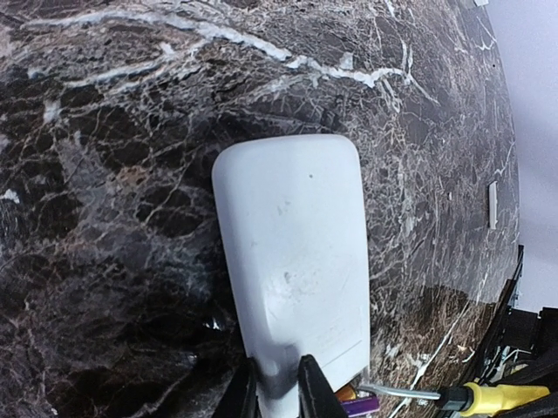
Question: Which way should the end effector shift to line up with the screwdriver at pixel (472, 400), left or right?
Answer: Pretty sure it's right.

